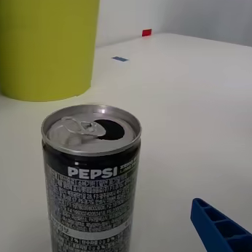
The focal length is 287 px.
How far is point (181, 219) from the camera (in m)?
0.230
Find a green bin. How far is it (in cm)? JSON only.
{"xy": [36, 6], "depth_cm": 36.2}
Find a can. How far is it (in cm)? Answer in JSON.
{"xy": [93, 204], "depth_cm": 14.1}
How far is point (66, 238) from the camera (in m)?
0.159
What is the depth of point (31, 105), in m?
0.425
